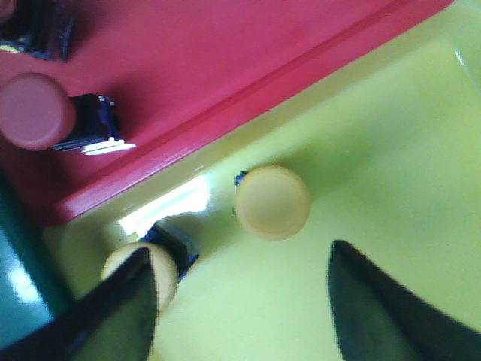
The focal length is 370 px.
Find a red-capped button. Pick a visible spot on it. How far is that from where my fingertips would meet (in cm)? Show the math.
Where the fingertips would meet: pixel (245, 272), depth ~ 11.7 cm
Red-capped button: pixel (37, 110), depth ~ 18.4 cm
Ahead = object depth - fingertip depth = 18.4 - 11.7 = 6.7 cm
Right of the fingertips ~ -10.2 cm
Down from the fingertips ~ -6.2 cm
Straight-line distance = sqrt(ahead**2 + right**2 + down**2) = sqrt(6.7**2 + (-10.2)**2 + (-6.2)**2) = 13.7 cm
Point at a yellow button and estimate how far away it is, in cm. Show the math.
Pixel: (273, 197)
Opposite edges: (238, 185), (305, 219)
Size in the image = sqrt((305 - 238)**2 + (219 - 185)**2) = 75 px
True size ~ 3.9 cm
Depth = focal length * true size / size in the image = 370 * 3.9 / 75 = 19.2 cm
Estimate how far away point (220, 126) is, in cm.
23.2
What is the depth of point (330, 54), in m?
0.23
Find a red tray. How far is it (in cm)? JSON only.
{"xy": [189, 69], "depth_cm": 26.3}
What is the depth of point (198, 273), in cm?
26.4
